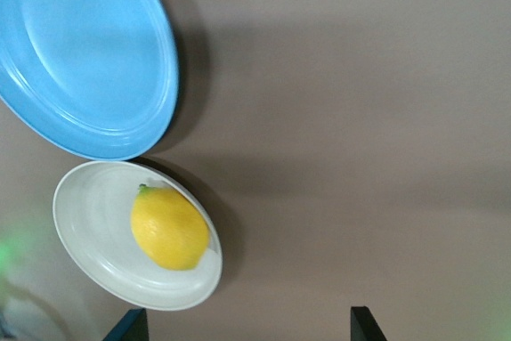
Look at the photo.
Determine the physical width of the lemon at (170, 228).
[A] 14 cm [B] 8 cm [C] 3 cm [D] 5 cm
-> [B] 8 cm
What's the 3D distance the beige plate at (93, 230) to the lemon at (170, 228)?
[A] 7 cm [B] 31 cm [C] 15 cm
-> [C] 15 cm
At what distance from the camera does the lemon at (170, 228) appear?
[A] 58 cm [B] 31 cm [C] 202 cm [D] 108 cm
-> [B] 31 cm
